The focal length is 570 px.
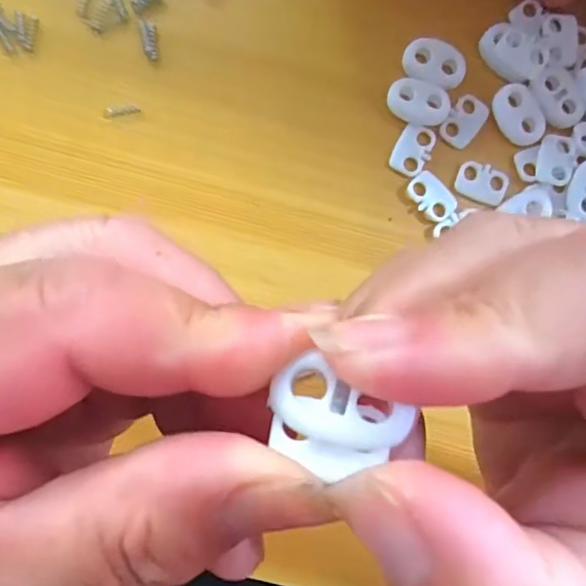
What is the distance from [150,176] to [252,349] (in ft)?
0.458

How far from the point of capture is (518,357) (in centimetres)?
7.3

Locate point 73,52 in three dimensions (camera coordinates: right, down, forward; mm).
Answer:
(-78, -86, 203)

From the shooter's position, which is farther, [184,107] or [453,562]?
[184,107]

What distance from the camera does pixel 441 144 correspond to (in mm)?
205

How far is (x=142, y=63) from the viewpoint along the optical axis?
202 mm

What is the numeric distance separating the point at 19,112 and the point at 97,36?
0.039m

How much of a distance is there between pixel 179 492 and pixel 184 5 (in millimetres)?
180

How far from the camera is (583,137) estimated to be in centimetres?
20.3

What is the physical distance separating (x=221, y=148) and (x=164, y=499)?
0.491ft

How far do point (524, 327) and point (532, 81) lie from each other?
0.523ft

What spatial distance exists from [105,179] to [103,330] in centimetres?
14.2

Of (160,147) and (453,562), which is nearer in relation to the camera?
(453,562)

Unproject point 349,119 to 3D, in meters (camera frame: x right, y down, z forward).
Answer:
(0.020, -0.063, 0.206)

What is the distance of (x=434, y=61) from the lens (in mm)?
200

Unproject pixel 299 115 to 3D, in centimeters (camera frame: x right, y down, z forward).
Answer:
(0.2, -6.4, 20.7)

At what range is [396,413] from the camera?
85mm

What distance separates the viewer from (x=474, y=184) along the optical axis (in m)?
0.205

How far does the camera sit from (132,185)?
0.670 ft

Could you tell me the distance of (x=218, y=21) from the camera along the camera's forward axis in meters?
0.203

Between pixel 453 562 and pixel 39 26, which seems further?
pixel 39 26
